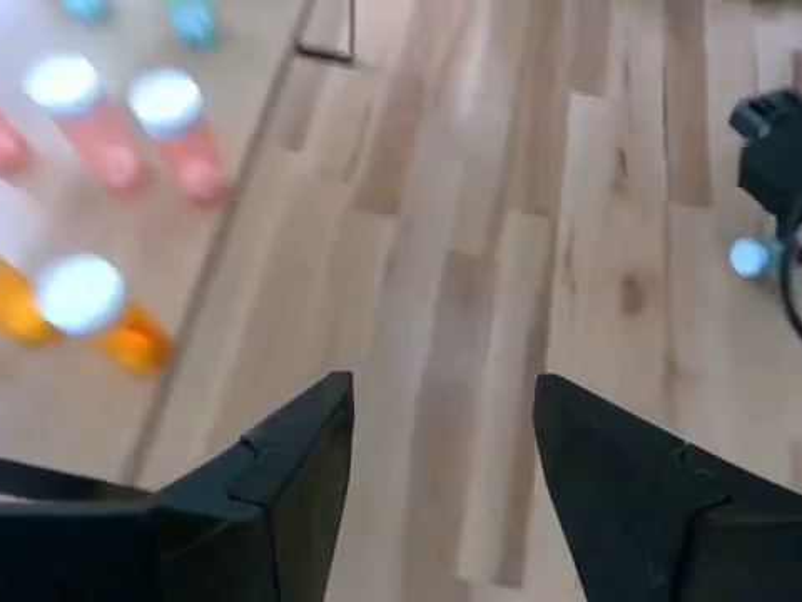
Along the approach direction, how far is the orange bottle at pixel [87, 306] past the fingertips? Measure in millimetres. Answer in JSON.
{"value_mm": 70}
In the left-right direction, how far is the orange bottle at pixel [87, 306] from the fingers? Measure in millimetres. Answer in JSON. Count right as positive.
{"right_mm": -115}
